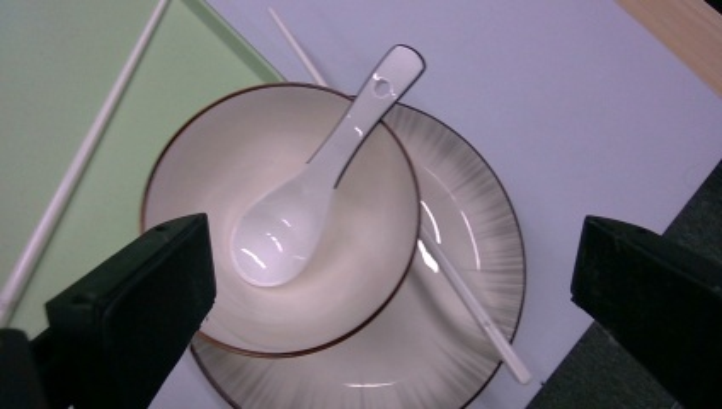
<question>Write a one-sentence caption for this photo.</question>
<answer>A spoon rests in a dark-rimmed bowl stacked on a plate, with thin white sticks nearby and open black gripper fingers at the edges.</answer>
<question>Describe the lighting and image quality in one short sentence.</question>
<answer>The photo is dim and slightly grainy, with small bright reflections on the glossy tableware.</answer>
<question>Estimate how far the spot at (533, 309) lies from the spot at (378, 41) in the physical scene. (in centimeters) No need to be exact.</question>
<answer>20 cm</answer>
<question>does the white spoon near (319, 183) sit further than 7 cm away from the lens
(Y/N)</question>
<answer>Y</answer>
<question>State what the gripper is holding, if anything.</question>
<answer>Nothing</answer>
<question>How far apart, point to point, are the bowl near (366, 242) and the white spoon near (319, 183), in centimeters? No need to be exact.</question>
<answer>4 cm</answer>
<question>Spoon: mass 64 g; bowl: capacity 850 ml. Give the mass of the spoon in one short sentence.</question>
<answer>The spoon has a mass of 64 g.</answer>
